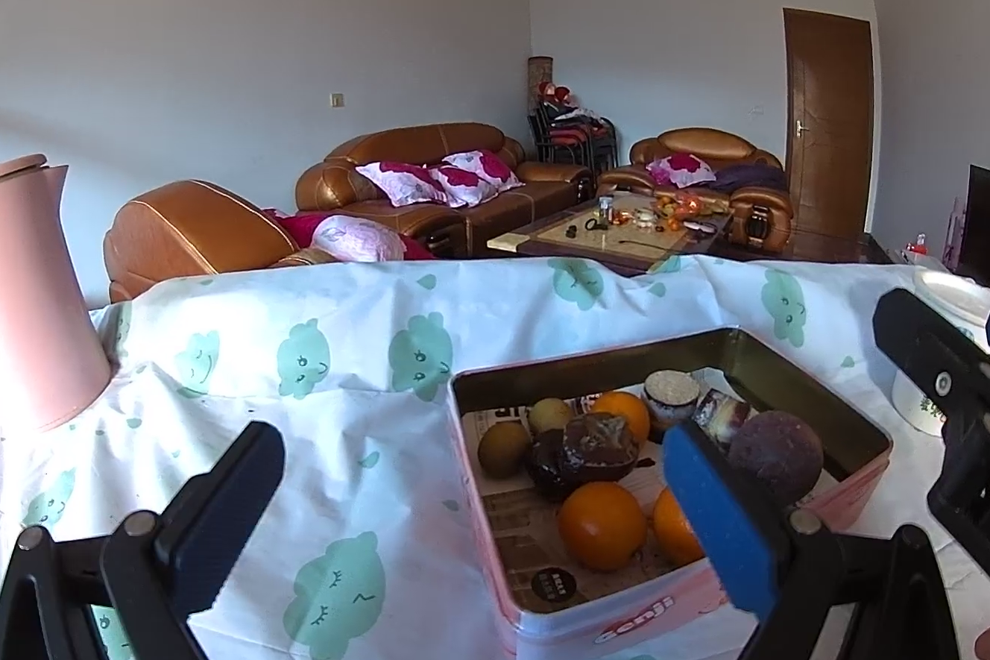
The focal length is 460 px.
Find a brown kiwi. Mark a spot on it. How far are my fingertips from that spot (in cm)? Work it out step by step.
Where the fingertips would meet: pixel (470, 414), depth ≈ 13.1 cm
Brown kiwi: pixel (504, 450), depth ≈ 22.1 cm
Forward = object depth - fingertip depth = 22.1 - 13.1 = 9.0 cm
Right of the fingertips ≈ 1.7 cm
Down from the fingertips ≈ 4.3 cm
Total distance = sqrt(forward^2 + right^2 + down^2) = sqrt(9.0^2 + 1.7^2 + 4.3^2) = 10.1 cm
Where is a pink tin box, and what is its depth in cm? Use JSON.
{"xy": [642, 621], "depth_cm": 12.0}
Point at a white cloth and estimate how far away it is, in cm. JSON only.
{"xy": [336, 382], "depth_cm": 29.6}
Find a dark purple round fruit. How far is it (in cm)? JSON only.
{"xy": [776, 453], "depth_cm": 16.1}
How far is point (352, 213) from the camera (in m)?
2.219
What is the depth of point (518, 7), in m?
3.972
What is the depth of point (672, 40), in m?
3.489
